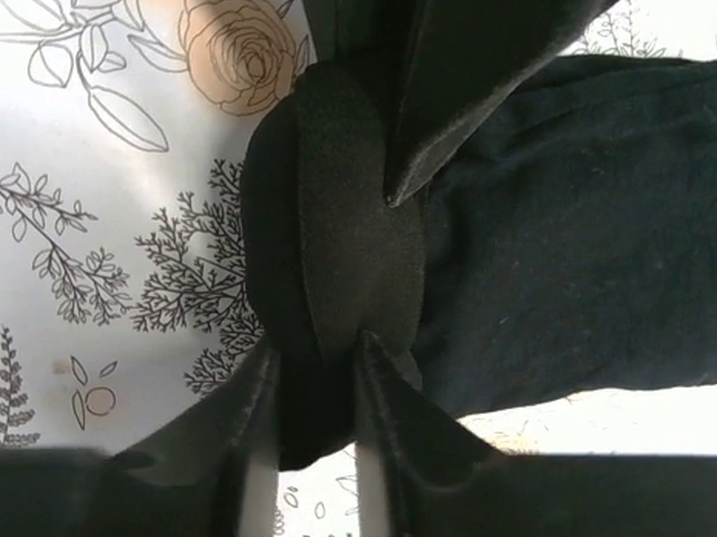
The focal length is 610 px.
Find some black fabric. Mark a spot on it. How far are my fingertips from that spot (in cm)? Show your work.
Where the fingertips would meet: at (318, 348), depth ≈ 14.9 cm
Black fabric: at (612, 221), depth ≈ 16.7 cm
Ahead = object depth − fingertip depth = 16.7 − 14.9 = 1.8 cm
Right of the fingertips ≈ 8.1 cm
Down from the fingertips ≈ -3.3 cm
Straight-line distance = √(ahead² + right² + down²) = √(1.8² + 8.1² + (-3.3)²) = 8.9 cm
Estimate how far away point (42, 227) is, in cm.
13.5
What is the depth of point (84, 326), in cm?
14.3
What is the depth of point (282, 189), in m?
0.119
